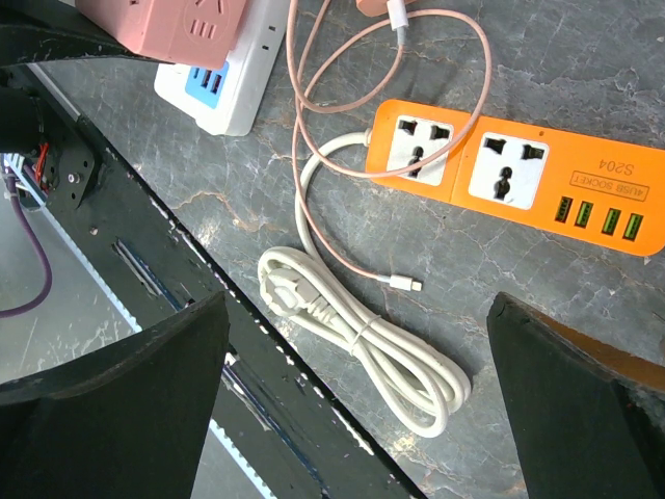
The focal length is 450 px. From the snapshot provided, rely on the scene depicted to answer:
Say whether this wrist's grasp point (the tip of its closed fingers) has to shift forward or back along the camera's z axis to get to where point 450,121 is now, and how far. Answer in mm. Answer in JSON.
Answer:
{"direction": "forward", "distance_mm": 87}

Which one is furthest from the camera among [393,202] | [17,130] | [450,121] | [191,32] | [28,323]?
[28,323]

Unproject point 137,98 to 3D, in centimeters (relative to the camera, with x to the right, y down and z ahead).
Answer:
(-16.9, -13.2, 40.4)

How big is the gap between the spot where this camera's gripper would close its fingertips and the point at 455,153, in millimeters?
125

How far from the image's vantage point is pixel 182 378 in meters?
0.112

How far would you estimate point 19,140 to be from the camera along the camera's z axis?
445mm

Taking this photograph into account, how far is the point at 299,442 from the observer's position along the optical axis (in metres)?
0.369

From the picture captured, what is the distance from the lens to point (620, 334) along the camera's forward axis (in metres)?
0.235

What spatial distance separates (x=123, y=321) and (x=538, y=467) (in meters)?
0.442

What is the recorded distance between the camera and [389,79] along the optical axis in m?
0.262

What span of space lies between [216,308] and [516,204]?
0.160 metres

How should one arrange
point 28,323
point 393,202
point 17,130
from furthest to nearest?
point 28,323
point 17,130
point 393,202

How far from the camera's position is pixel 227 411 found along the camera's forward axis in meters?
0.404

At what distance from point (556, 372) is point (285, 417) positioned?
0.313 meters

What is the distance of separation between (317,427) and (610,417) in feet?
1.024

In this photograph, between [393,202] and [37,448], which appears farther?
[393,202]

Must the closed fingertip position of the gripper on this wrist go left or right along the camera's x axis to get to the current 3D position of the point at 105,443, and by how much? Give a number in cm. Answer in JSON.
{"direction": "left", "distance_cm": 4.8}

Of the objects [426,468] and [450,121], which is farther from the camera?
[426,468]

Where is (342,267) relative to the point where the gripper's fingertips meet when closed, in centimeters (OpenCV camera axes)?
(-0.1, -0.4, 17.2)

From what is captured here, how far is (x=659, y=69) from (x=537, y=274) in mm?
120

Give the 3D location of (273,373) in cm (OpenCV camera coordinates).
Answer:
(-4.7, 10.2, 37.2)

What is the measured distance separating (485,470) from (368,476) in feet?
0.306

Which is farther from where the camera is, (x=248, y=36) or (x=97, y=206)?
(x=97, y=206)

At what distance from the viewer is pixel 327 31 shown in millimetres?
298

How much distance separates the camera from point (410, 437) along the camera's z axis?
31.5 centimetres

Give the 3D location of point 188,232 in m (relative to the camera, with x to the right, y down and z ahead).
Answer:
(-0.125, -0.015, 0.401)

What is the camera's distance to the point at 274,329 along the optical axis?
37.1 centimetres
